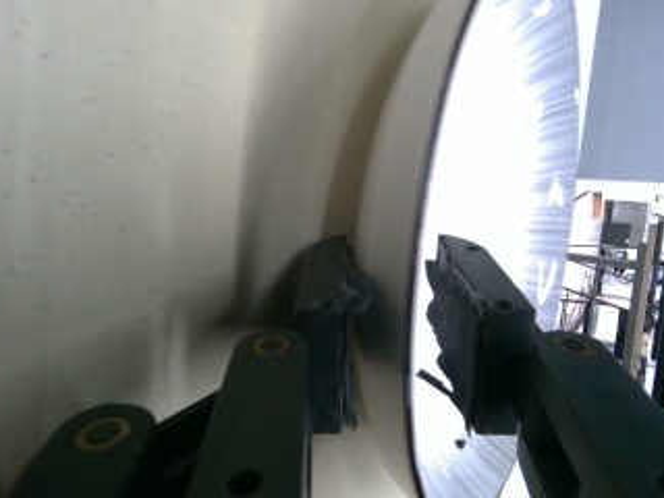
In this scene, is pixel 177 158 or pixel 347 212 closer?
pixel 177 158

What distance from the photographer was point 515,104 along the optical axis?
0.185 meters

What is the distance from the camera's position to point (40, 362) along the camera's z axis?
0.063 m

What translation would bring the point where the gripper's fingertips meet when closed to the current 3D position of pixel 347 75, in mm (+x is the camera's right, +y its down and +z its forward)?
(-10, -52, 1)

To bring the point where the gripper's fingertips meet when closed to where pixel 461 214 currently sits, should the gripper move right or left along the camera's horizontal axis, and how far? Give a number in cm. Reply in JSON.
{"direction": "right", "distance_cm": 3.6}

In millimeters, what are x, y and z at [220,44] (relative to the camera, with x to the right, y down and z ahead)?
(-20, -37, 82)

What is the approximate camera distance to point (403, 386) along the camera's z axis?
3.22 inches

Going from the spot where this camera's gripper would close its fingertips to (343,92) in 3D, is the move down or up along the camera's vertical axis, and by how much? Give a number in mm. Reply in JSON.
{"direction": "up", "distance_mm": 47}

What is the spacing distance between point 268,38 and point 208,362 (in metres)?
0.065

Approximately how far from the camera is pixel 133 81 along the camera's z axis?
0.069 m

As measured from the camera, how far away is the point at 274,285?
10.0cm

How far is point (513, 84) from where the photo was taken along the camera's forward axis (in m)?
0.177

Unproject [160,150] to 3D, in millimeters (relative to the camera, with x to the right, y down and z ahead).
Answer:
(-28, -16, 74)

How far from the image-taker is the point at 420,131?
79 millimetres

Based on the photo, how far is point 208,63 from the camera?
80 mm

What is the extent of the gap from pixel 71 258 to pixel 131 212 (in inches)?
0.43

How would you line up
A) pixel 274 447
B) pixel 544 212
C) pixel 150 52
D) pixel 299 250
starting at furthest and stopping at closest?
1. pixel 544 212
2. pixel 299 250
3. pixel 150 52
4. pixel 274 447

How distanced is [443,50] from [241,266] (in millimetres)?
56

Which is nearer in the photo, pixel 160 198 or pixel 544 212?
pixel 160 198

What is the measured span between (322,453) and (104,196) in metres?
0.077

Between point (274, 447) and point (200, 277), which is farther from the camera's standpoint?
point (200, 277)

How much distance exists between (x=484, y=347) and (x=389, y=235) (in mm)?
26

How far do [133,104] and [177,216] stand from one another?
0.019m

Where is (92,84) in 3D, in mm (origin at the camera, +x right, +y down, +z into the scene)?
(-34, -23, 65)

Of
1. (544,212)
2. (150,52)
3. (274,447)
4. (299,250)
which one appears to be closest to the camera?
(274,447)

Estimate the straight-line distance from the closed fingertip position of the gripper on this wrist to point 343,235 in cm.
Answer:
1.7

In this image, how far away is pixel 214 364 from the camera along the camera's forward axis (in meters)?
0.088
